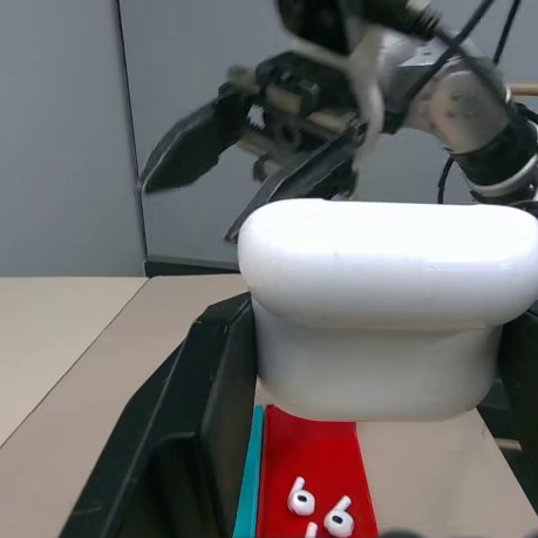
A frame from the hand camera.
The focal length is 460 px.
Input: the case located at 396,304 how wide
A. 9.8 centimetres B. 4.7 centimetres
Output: B. 4.7 centimetres
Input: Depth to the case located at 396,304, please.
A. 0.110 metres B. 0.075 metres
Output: B. 0.075 metres
